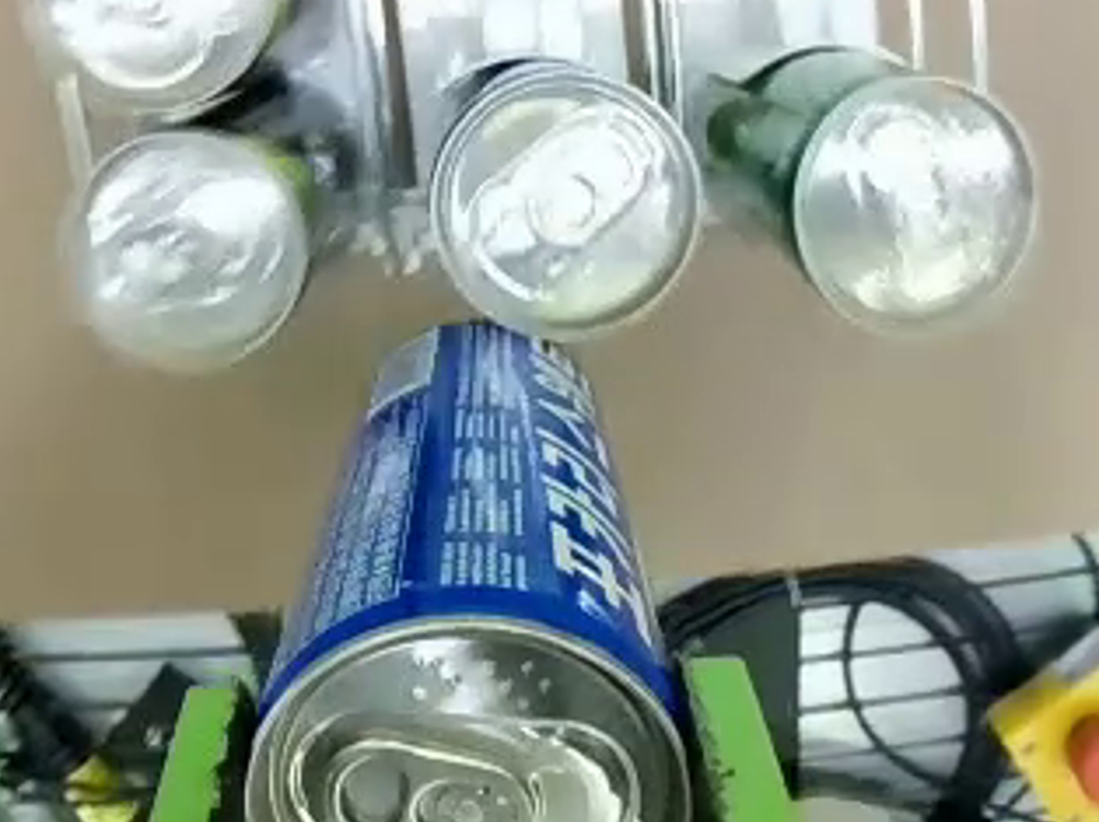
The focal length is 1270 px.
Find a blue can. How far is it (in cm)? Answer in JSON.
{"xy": [467, 781], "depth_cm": 12.8}
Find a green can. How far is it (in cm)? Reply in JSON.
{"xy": [887, 173], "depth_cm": 22.7}
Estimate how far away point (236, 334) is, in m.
0.27
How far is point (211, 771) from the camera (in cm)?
13.2
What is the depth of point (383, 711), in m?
0.13
